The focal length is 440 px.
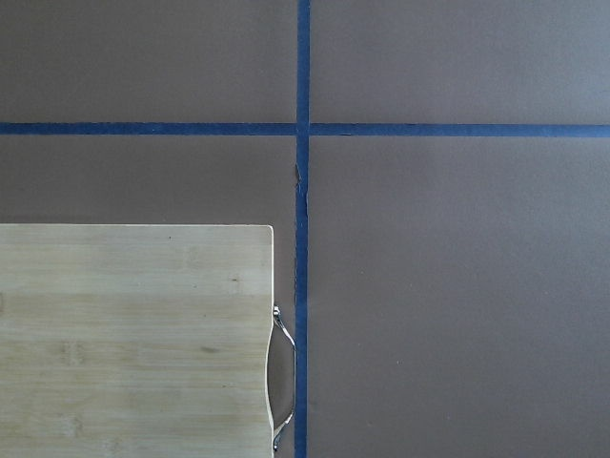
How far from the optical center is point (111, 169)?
1.188 feet

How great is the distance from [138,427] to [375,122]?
1.014 ft

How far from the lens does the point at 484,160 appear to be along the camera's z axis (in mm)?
365

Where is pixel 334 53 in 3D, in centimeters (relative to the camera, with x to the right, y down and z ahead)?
(2.3, -14.4, 36.5)

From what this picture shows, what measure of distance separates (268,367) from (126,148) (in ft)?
0.702

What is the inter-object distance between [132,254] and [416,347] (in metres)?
0.241

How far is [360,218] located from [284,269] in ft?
0.247

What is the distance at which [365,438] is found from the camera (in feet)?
1.183

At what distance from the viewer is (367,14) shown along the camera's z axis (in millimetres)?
365

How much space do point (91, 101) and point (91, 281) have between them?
5.81 inches

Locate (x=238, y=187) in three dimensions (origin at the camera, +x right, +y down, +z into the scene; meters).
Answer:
(-0.055, -0.033, 0.363)

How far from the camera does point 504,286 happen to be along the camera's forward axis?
14.31 inches

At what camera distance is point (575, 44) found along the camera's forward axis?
0.366 meters

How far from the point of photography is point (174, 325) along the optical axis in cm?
34.7

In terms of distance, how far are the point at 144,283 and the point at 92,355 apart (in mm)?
69

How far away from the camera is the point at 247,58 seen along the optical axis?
0.364 m

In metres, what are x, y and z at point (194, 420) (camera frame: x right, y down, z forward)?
(-0.088, 0.152, 0.347)

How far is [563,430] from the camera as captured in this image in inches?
14.24
